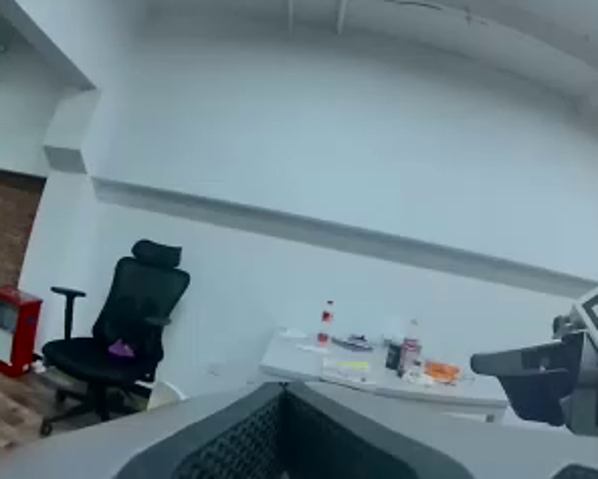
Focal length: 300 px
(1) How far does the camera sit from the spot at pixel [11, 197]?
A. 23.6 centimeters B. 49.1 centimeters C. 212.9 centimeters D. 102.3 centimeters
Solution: C
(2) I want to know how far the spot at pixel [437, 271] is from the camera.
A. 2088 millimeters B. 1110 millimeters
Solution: A
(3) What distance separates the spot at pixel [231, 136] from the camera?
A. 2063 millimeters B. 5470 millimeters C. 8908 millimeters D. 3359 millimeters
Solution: A
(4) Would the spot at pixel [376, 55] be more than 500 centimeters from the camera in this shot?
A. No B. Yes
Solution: A
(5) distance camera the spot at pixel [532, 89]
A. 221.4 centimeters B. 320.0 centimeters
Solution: A
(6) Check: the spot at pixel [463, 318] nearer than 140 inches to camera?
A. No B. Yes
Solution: B
